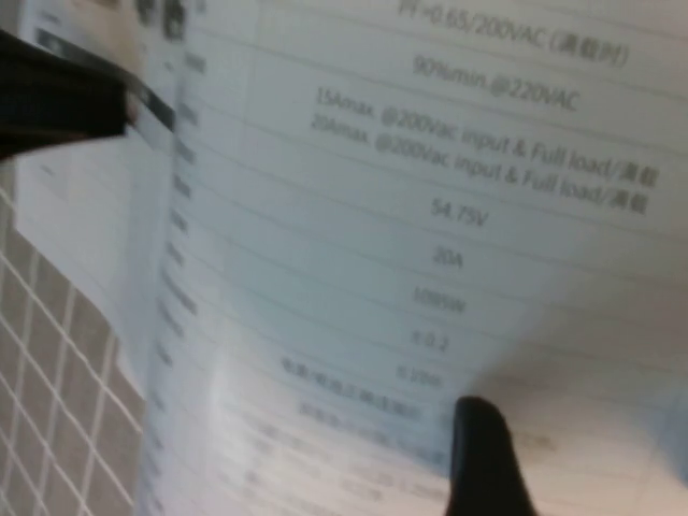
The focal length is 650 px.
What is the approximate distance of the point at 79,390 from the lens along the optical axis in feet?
1.160

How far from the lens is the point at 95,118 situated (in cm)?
27.8

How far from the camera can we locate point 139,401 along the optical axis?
0.309 metres

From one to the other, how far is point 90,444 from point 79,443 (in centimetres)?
1.5

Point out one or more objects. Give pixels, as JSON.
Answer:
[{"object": "page", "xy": [430, 215]}]

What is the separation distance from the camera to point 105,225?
31.5cm

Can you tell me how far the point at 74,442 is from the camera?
1.188 ft

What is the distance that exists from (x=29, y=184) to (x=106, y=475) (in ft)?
0.550

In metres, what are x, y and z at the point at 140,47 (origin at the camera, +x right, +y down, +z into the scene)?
(-0.084, -0.093, 0.273)

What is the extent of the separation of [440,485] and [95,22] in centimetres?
25.9

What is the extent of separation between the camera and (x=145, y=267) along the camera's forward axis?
0.954 feet

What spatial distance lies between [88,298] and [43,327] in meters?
0.061

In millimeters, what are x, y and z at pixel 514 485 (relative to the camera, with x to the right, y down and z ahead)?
(22, 28, 86)

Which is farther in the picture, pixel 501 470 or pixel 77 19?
pixel 77 19

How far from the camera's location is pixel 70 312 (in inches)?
13.89

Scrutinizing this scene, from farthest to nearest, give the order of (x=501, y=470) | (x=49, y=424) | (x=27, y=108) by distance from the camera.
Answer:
(x=49, y=424)
(x=27, y=108)
(x=501, y=470)

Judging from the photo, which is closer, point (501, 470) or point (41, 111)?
point (501, 470)

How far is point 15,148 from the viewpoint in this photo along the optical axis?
0.899 feet
